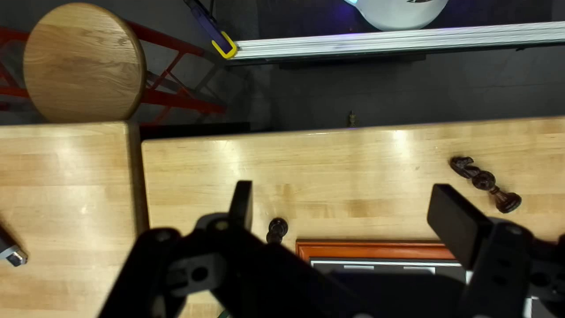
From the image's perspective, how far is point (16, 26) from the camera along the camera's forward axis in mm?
1733

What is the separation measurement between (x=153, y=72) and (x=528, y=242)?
1.84 metres

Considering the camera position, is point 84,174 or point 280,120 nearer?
point 84,174

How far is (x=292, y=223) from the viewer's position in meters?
0.48

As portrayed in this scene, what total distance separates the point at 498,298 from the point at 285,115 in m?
1.56

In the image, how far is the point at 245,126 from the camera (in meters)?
1.63

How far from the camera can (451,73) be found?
58.07 inches

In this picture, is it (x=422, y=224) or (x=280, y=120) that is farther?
(x=280, y=120)

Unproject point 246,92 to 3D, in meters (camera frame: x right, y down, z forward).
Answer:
(-0.181, -0.333, 1.628)

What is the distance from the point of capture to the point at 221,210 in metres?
0.49

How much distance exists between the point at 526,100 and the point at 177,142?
5.211ft

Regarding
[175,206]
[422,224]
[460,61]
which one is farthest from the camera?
[460,61]

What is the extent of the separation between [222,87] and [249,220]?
1.59 m

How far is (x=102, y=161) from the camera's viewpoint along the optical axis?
0.51 m

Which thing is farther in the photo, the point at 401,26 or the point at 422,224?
the point at 401,26

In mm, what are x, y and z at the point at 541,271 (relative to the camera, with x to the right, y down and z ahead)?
(89, 39, 111)

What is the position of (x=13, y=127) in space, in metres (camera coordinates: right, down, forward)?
(-0.439, -0.052, 0.529)

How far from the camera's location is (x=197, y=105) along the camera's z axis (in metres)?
1.37

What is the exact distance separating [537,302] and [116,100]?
99.7 centimetres

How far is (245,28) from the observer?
581 millimetres

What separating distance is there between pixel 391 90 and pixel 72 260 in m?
1.40

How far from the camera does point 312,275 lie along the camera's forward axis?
0.08 m

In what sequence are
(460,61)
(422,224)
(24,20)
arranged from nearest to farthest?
(422,224), (460,61), (24,20)
